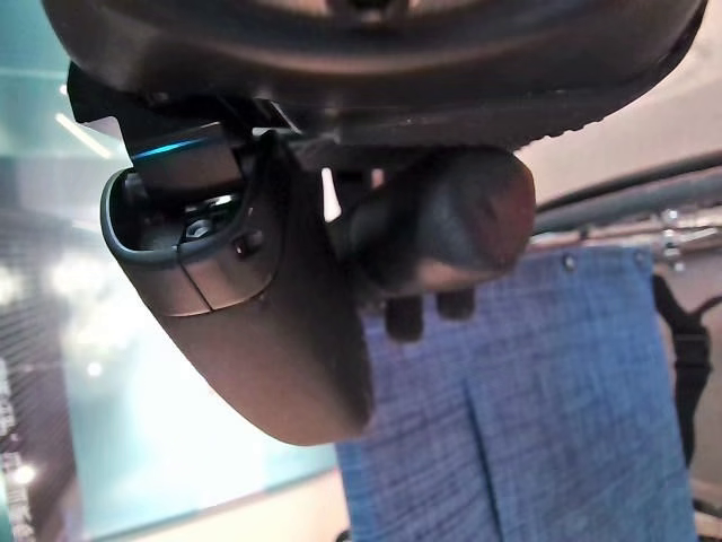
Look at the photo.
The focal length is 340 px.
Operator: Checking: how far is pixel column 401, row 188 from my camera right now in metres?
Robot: 0.095 m.
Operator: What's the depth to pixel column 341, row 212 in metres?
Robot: 0.127 m.
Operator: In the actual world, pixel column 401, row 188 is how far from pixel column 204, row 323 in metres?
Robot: 0.061 m.
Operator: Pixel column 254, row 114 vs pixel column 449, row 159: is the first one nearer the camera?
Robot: Yes.
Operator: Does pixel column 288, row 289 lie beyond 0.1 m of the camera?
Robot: No.
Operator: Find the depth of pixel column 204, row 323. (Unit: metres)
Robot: 0.066 m.
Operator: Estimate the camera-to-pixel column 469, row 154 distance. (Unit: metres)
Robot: 0.084 m.
